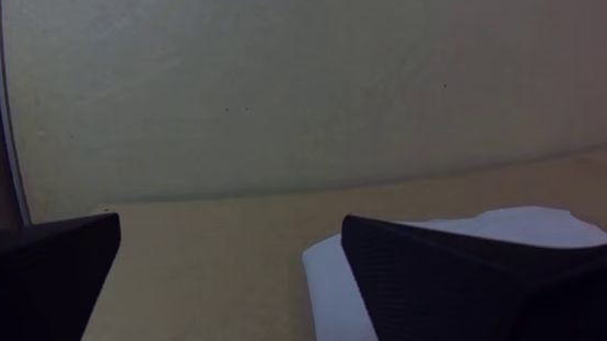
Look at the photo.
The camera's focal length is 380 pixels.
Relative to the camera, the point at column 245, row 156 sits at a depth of 581 mm.
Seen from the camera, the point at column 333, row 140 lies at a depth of 594 mm.
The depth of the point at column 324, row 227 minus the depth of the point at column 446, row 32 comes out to -133 mm.
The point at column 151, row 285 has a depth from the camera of 316 mm.
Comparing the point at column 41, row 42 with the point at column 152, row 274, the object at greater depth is the point at column 41, row 42.
